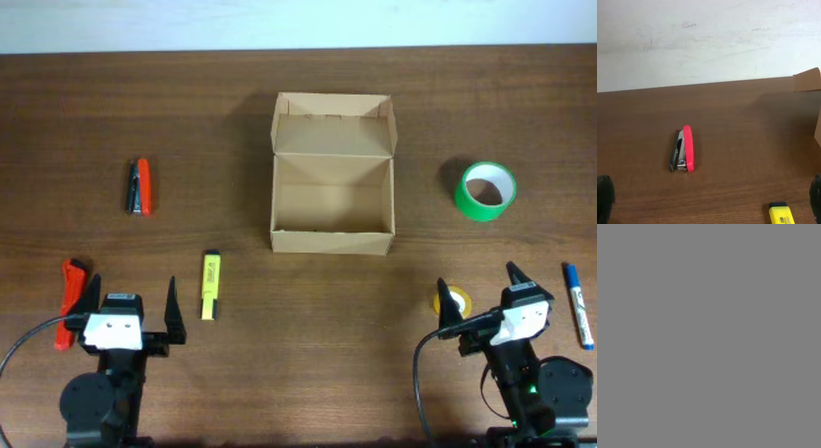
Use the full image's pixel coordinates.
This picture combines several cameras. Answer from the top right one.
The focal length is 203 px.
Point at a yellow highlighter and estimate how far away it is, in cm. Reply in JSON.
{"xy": [782, 213], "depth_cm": 24.1}
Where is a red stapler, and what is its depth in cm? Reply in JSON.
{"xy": [683, 149], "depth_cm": 34.6}
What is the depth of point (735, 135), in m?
0.395
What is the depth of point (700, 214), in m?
0.261
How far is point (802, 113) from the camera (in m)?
0.446
